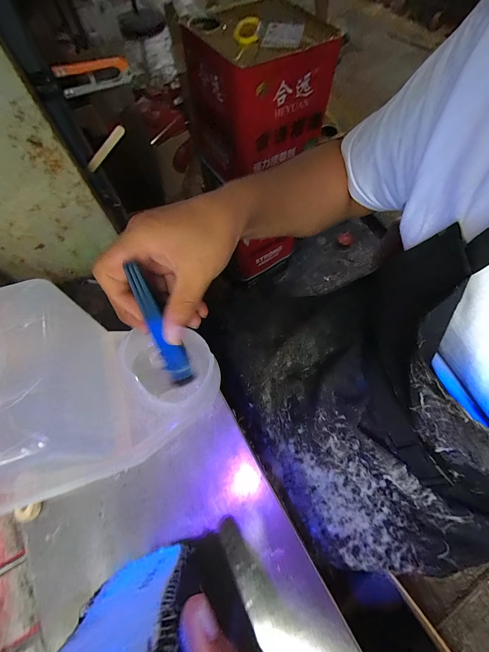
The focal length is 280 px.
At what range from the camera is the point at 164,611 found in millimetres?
144

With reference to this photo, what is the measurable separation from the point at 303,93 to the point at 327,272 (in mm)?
703

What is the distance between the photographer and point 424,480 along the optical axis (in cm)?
32.6

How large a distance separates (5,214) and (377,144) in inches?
14.92

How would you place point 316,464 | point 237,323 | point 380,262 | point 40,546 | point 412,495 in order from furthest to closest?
point 380,262, point 237,323, point 316,464, point 412,495, point 40,546

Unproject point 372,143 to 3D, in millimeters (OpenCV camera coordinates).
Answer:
(130, -186, 288)

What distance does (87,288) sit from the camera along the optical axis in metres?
0.368

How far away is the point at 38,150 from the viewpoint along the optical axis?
0.828ft

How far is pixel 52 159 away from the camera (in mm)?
264

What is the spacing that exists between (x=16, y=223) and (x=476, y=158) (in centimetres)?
41.5

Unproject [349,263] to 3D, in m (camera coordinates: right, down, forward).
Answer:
(0.432, -0.255, 1.156)

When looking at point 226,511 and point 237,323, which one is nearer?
point 226,511

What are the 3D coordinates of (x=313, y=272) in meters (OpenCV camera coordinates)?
(0.285, -0.220, 1.166)

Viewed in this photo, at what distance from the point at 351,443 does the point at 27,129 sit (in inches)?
18.93

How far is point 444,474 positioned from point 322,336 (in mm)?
211

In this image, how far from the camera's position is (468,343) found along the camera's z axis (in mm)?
220

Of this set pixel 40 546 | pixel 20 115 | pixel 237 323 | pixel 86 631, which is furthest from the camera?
pixel 237 323

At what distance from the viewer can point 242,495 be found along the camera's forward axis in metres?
0.301

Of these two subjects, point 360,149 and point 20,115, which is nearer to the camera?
point 20,115

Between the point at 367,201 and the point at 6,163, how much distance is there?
363 mm

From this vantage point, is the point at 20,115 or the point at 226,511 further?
the point at 226,511

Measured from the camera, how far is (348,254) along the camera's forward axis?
115.6 centimetres

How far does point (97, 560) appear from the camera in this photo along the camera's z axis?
27.1 cm
